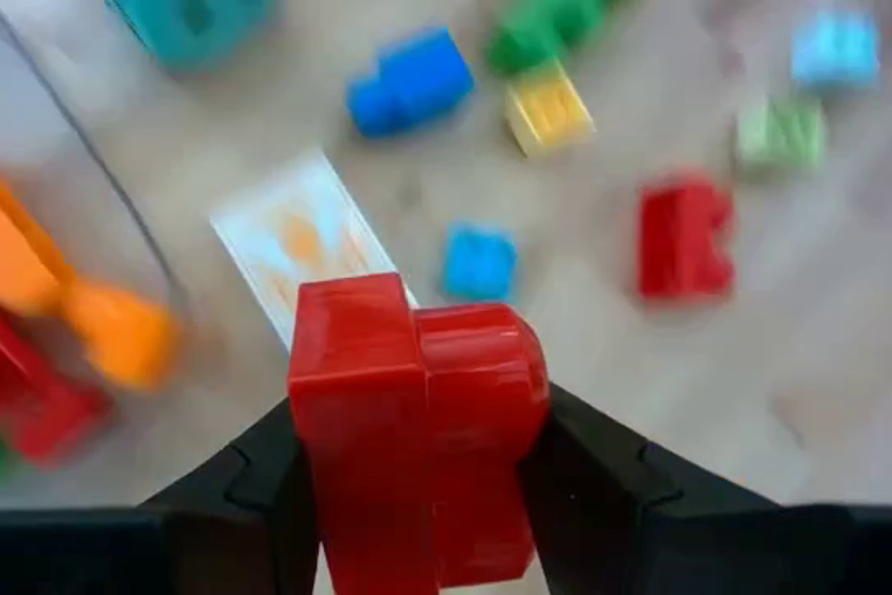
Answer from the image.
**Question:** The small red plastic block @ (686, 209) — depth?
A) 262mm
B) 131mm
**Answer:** A

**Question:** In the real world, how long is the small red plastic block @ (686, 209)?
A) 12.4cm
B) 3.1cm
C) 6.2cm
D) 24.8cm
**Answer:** C

